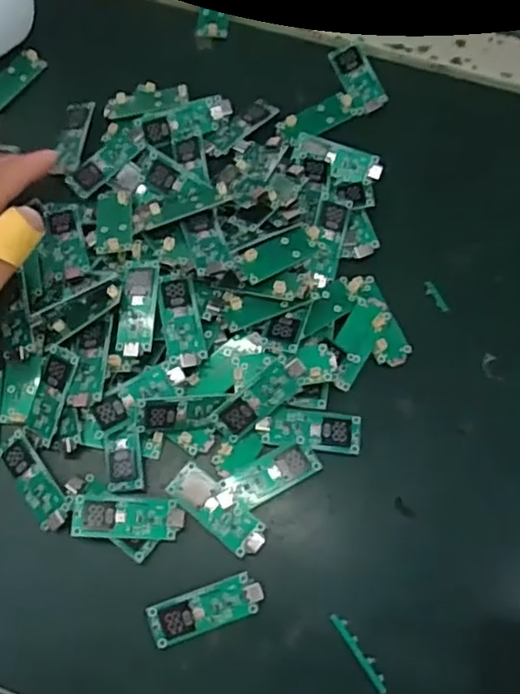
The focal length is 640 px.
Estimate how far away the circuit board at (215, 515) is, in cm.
30.2
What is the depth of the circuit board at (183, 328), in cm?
31.7
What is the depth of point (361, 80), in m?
0.384
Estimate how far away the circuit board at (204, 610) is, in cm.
28.9
